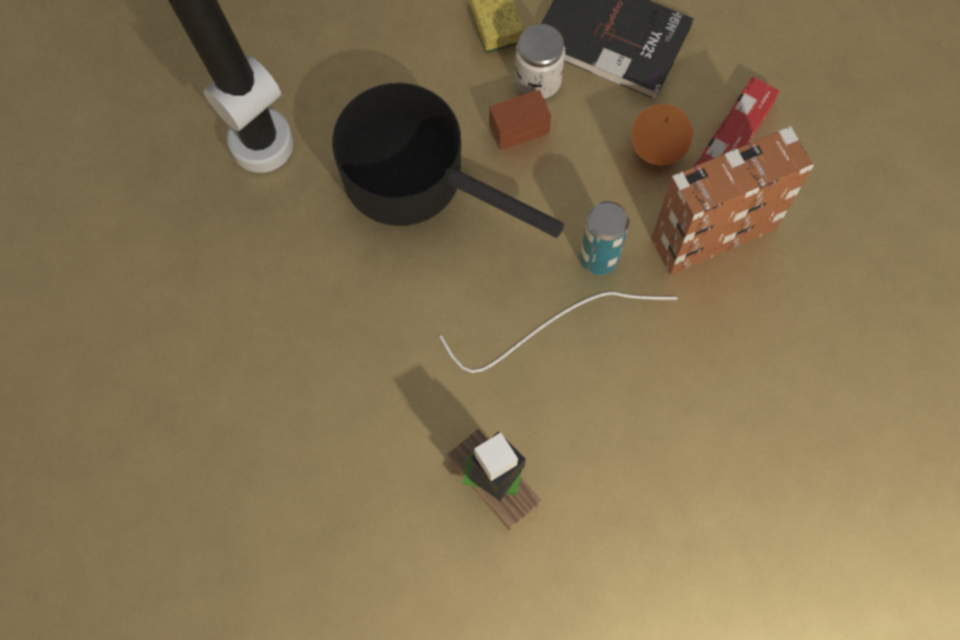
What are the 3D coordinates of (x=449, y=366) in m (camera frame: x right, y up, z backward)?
(-0.040, -0.061, -1.630)

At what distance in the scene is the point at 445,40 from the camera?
1.782 metres

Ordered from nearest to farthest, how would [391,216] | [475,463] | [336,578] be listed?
[475,463] < [336,578] < [391,216]

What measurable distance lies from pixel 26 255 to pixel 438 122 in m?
0.588

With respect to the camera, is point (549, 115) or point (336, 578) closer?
point (336, 578)

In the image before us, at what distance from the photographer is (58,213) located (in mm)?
1700

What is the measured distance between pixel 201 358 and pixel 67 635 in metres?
0.381

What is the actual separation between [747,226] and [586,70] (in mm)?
341

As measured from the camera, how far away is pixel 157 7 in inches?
70.92

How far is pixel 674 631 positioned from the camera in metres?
1.522

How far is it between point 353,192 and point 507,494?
0.445 m

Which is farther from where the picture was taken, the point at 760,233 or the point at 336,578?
the point at 760,233

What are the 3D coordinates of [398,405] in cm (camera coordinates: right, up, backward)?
(-10.6, -11.1, -161.3)

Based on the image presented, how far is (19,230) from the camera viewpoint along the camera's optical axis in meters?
1.692

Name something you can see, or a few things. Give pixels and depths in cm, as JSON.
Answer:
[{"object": "box", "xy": [729, 199], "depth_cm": 148.1}, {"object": "book", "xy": [621, 39], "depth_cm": 175.9}]

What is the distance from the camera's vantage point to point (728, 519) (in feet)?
5.135

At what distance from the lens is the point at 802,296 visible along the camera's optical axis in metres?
1.658

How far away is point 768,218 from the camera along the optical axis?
5.323 ft
